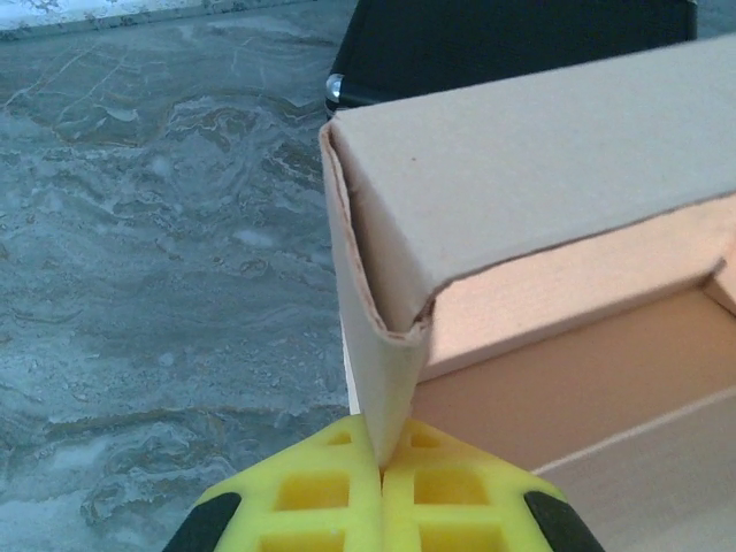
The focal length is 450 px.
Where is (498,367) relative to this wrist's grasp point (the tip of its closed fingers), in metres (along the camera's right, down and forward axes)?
(0.040, -0.005, 0.057)

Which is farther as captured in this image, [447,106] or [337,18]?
[337,18]

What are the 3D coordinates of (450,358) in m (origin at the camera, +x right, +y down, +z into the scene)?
(0.025, 0.026, 0.147)

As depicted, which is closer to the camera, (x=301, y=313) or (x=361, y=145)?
(x=361, y=145)

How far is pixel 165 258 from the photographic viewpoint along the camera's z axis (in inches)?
14.17

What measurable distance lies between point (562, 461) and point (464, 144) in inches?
4.39

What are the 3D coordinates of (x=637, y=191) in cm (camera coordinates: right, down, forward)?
(3.6, -1.1, 6.0)

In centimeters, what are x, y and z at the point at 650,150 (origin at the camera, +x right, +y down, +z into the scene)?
(4.1, -1.9, 6.6)

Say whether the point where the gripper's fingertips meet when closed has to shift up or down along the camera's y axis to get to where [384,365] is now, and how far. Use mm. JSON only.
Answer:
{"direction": "up", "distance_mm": 24}

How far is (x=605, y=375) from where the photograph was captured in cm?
14.8

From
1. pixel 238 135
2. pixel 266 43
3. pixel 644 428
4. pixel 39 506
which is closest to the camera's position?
pixel 644 428

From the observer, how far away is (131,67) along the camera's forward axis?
0.430 m

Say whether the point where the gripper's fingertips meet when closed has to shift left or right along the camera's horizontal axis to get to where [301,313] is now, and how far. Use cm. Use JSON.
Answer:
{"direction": "left", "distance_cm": 5.7}

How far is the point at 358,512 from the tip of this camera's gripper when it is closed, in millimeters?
35

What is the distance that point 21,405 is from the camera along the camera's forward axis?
1.032 ft

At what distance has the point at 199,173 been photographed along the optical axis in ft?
1.280

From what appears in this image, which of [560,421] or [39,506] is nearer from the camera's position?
[560,421]

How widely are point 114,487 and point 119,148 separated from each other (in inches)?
10.87

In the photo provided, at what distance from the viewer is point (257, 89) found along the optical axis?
1.399 feet

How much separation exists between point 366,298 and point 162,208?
0.366m

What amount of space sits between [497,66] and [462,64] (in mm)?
29

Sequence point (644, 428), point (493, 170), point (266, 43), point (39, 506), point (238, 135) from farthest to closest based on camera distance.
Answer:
point (266, 43)
point (238, 135)
point (39, 506)
point (644, 428)
point (493, 170)

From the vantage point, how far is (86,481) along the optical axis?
0.300 m

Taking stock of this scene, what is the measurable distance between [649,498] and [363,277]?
4.98 inches

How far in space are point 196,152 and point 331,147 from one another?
1.223 ft

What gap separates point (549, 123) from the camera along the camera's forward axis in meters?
0.069

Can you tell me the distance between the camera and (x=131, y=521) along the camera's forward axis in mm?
292
